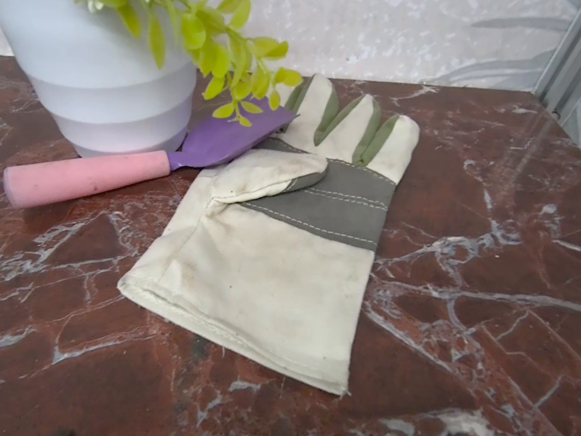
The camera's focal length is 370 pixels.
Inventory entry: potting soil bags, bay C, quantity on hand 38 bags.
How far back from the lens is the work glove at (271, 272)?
roughly 21.1 cm
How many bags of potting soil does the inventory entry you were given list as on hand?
The entry lists 38 bags of potting soil on hand.
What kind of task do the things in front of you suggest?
Gardening or tending plants
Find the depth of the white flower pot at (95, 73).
roughly 20.7 cm
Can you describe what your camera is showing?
A work glove and a small trowel lie on a dark red marbled surface beside a white pot with a leafy green plant.
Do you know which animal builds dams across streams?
The beaver
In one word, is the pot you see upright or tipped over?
Upright
